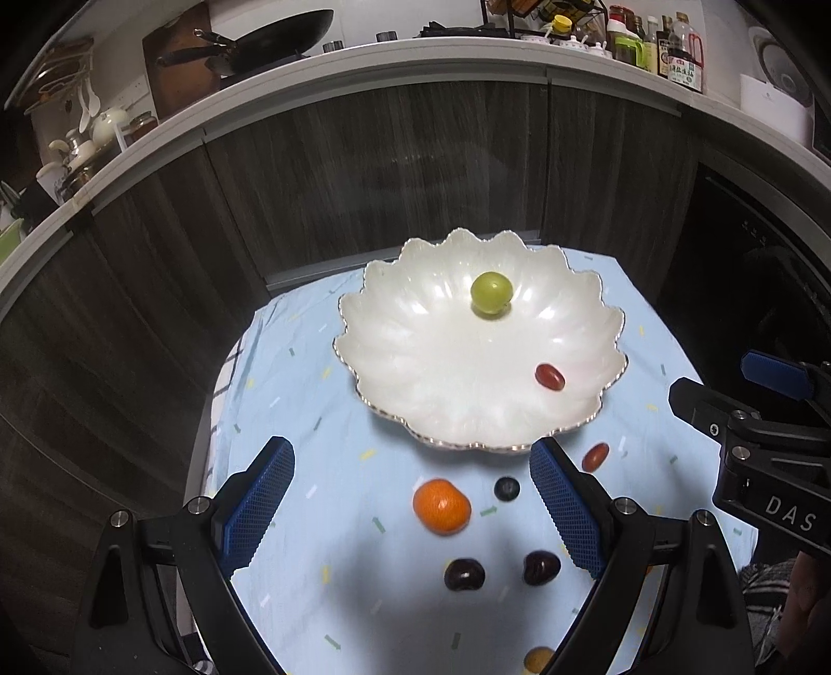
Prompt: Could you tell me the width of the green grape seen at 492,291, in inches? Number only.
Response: 1.8

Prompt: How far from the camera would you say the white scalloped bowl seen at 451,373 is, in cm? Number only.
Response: 32.3

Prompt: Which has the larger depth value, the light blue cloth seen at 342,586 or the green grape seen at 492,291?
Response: green grape

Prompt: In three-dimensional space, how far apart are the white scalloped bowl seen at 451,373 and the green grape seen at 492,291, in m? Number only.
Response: 0.104

